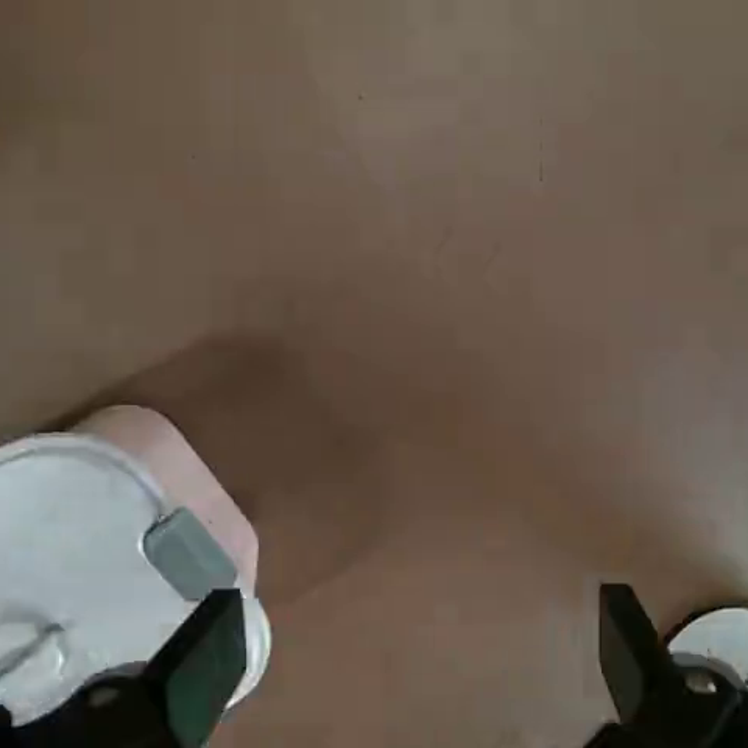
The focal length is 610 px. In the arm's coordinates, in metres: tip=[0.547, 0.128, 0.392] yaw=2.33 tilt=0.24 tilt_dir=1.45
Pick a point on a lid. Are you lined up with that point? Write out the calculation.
Lid: at (38, 536)
Going straight down, the gripper lands at: (384, 312)
Error right in the picture ≈ -0.222 m
Error up in the picture ≈ -0.103 m
Picture right, in the arm's axes = (cos(yaw), sin(yaw)) = (cos(2.33), sin(2.33)) = (-0.688, 0.725)
Picture up, in the arm's axes = (-sin(yaw), cos(yaw)) = (-0.725, -0.688)
Move = error right · picture right + error up · picture up = -0.222 · (-0.688, 0.725) + (-0.103) · (-0.725, -0.688) = (0.227, -0.090) m
Target = tip + move = (0.547, 0.128) + (0.227, -0.090) = (0.774, 0.038) m
Distance to move = √(0.227² + (-0.090)²) = 0.244 m
Lined up (within 0.02 m)? 0.244 ≥ 0.02, so no
